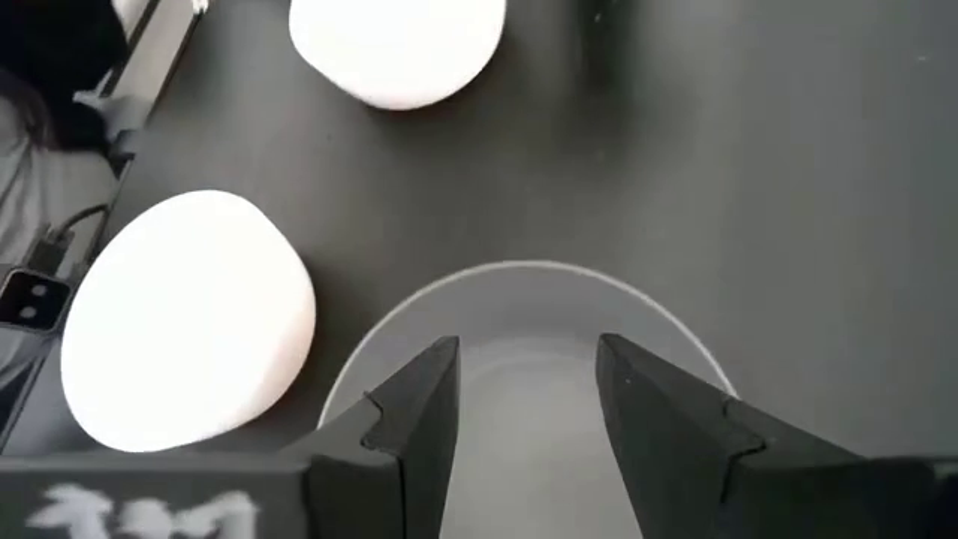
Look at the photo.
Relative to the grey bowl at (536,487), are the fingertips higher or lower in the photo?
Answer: higher
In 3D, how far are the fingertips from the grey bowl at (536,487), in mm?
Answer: 154 mm
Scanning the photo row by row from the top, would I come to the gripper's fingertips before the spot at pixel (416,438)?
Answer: yes
